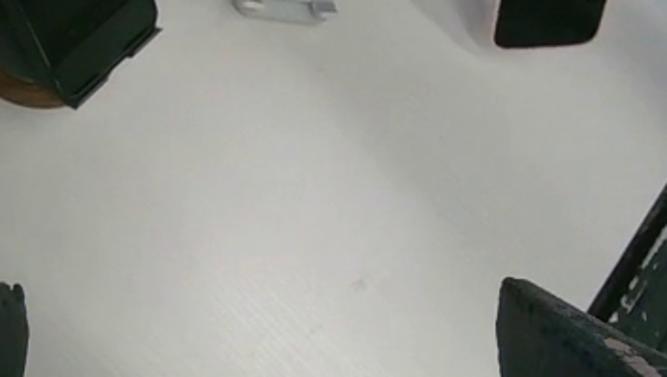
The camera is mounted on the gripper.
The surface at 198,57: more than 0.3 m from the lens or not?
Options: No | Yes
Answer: Yes
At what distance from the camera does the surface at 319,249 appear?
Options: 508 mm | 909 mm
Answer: 508 mm
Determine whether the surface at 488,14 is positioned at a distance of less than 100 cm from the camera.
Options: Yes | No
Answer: Yes
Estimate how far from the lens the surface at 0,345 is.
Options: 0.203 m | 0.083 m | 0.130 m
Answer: 0.130 m
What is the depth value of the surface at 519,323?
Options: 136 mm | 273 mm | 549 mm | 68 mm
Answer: 136 mm
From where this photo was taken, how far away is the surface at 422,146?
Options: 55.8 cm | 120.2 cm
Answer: 55.8 cm
